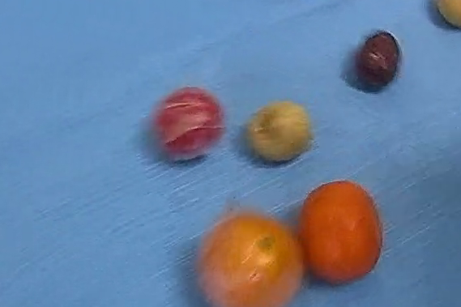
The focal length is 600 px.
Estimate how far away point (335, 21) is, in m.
0.291
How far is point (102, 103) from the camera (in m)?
0.287
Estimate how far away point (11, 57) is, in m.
0.315
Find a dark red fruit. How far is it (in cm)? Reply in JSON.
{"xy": [377, 62], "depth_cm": 25.7}
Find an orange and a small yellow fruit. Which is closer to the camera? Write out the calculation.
Orange: at (341, 231), depth ≈ 21.2 cm
Small yellow fruit: at (278, 132), depth ≈ 24.4 cm
Compare the depths: 21.2 < 24.4
Answer: orange
